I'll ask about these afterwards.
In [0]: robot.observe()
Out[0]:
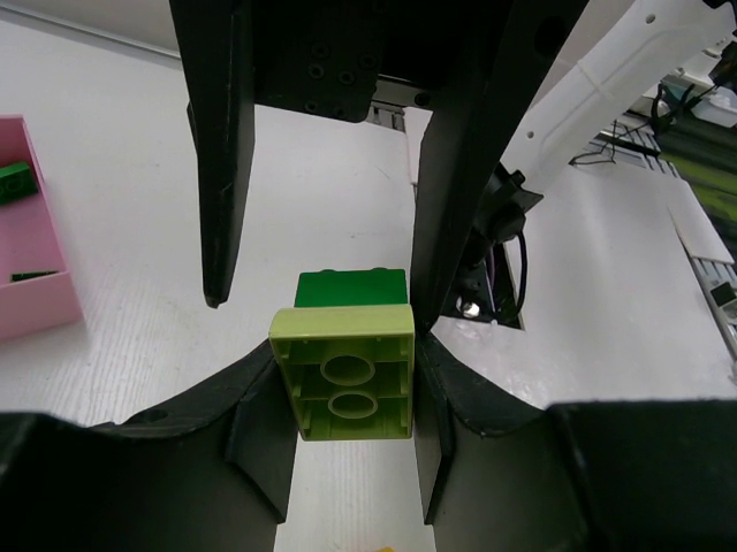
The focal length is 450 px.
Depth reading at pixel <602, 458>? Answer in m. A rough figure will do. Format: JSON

{"value_m": 0.03}

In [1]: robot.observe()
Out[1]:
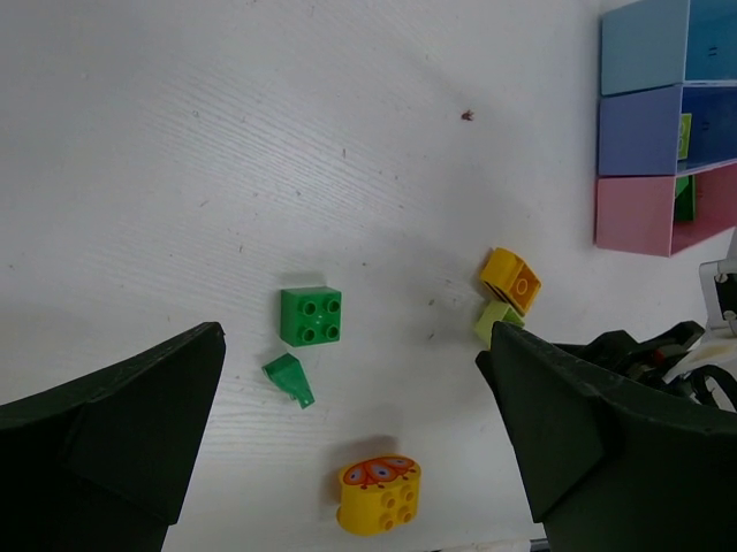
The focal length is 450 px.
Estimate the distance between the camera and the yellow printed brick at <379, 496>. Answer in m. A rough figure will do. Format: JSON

{"value_m": 0.29}

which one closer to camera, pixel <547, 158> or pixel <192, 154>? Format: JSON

{"value": "pixel <192, 154>"}

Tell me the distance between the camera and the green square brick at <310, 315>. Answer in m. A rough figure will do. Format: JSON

{"value_m": 0.26}

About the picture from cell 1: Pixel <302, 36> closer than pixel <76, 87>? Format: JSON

{"value": false}

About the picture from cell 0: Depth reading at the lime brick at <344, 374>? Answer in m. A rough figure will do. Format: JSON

{"value_m": 0.12}

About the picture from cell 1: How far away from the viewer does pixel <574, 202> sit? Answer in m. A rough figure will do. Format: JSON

{"value_m": 0.43}

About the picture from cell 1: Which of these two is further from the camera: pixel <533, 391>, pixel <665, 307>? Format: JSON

{"value": "pixel <665, 307>"}

